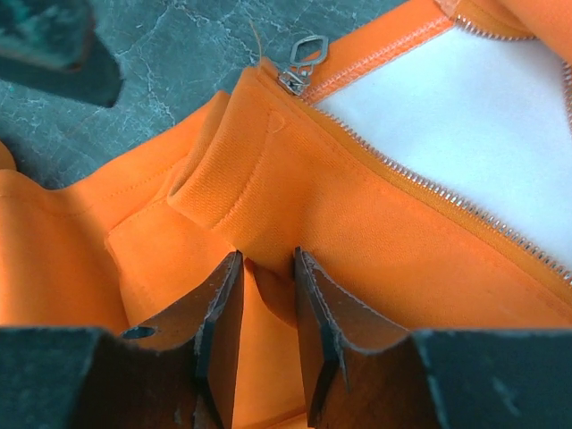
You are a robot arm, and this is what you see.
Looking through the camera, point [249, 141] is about 14.0 centimeters away.
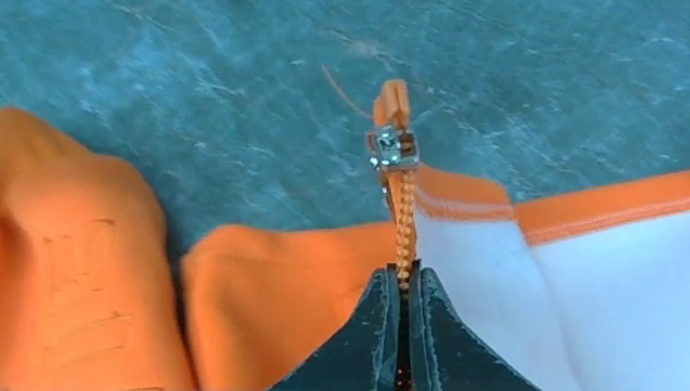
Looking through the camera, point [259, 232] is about 29.0 centimeters away.
